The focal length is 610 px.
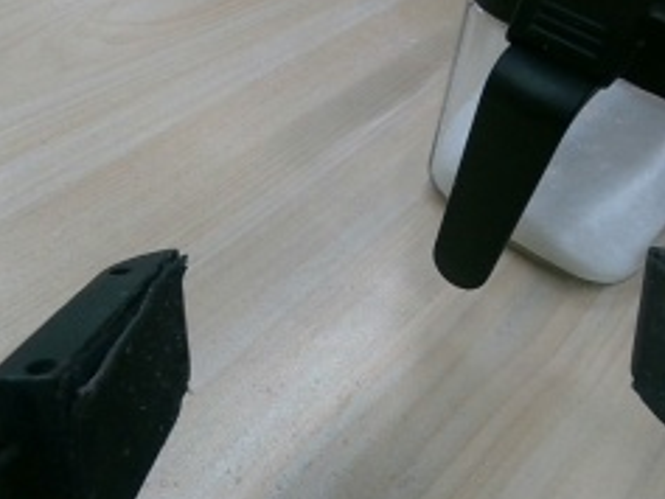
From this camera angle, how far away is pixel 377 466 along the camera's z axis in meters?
0.14

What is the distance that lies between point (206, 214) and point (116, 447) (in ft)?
0.39

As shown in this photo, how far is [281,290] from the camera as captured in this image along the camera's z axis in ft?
0.56

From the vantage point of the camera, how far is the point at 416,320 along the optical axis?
0.17 metres

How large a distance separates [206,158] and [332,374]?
3.38 inches

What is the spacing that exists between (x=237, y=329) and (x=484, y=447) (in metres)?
0.07

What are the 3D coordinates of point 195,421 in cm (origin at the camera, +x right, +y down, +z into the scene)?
(-3.2, 4.1, 14.7)

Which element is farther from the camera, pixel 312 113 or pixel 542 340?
pixel 312 113

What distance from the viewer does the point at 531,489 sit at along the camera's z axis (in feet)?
0.47

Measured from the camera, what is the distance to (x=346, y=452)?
145mm

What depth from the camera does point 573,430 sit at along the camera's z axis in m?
0.15

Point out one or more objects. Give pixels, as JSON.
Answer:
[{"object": "jar", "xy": [599, 113]}]

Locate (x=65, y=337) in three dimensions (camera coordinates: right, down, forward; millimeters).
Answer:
(-30, 10, 72)

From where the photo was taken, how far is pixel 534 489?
0.14 metres

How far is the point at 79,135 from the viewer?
20.3cm

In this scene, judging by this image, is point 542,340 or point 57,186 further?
point 57,186

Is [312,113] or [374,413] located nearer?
[374,413]
